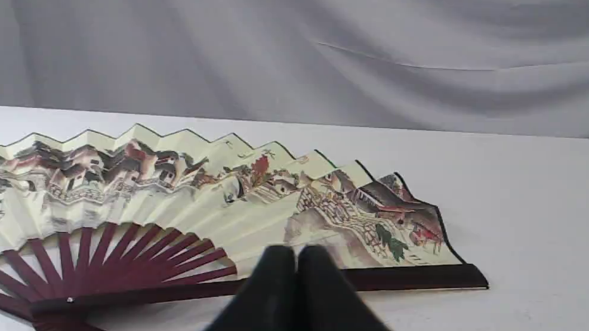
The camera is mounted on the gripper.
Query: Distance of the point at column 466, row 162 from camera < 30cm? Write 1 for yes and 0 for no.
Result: 0
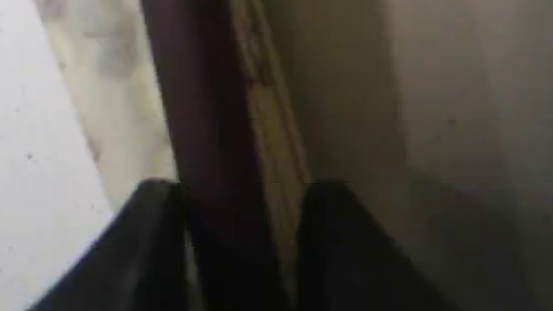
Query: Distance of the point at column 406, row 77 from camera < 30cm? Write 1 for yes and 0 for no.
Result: 1
